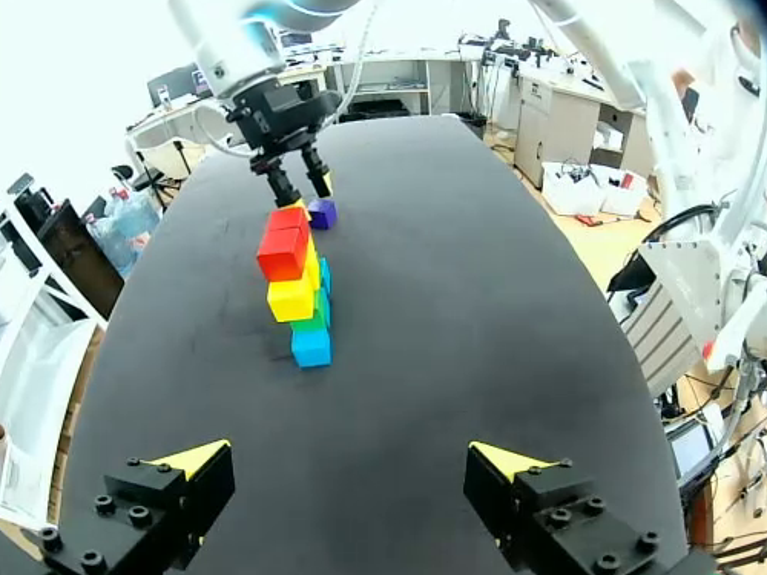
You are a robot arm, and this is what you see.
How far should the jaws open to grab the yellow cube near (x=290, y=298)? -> I'd say 35 millimeters.
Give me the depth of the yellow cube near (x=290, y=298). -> The camera is 249 millimeters from the yellow cube near (x=290, y=298).
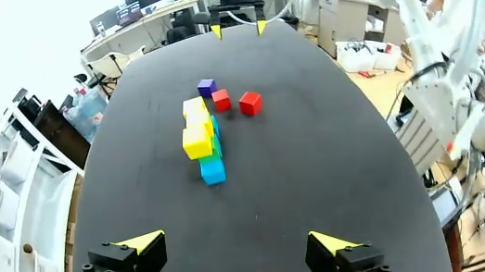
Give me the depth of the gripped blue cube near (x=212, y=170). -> The camera is 280 millimeters from the gripped blue cube near (x=212, y=170).
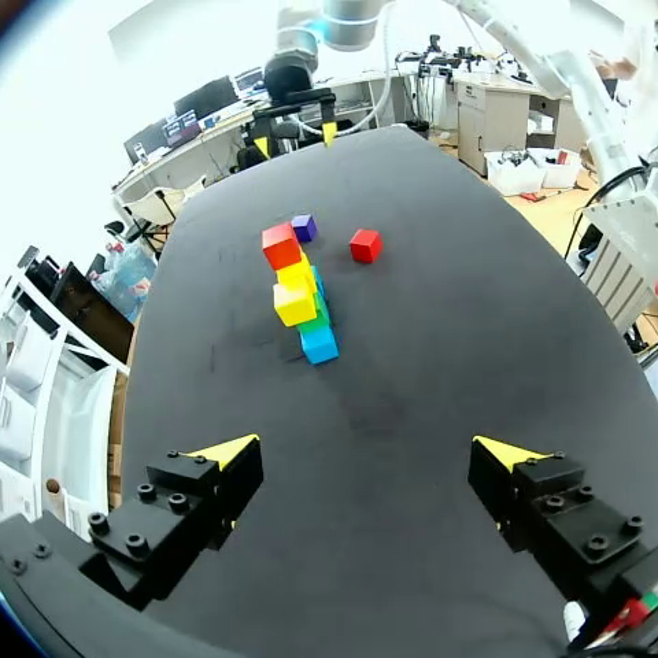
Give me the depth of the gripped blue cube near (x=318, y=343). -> The camera is 286 millimeters from the gripped blue cube near (x=318, y=343).
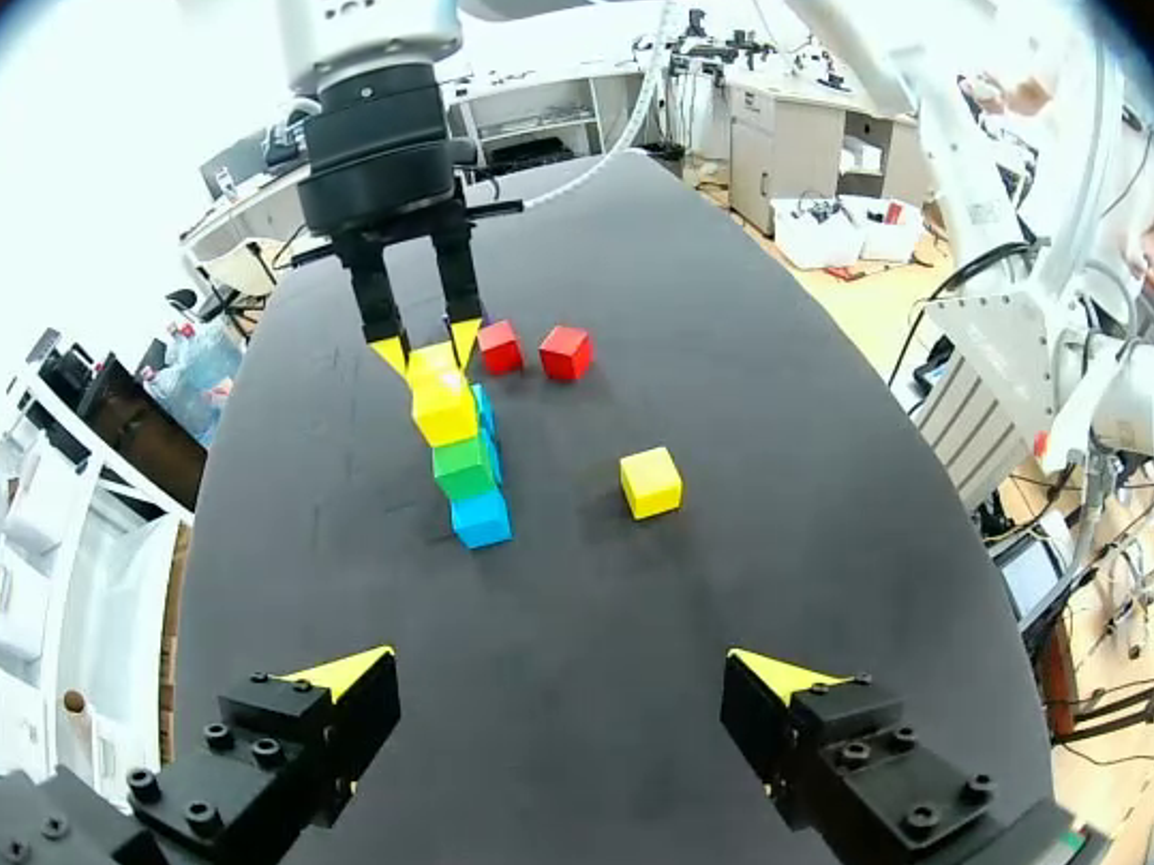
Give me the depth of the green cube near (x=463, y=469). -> The camera is 262 millimeters from the green cube near (x=463, y=469).
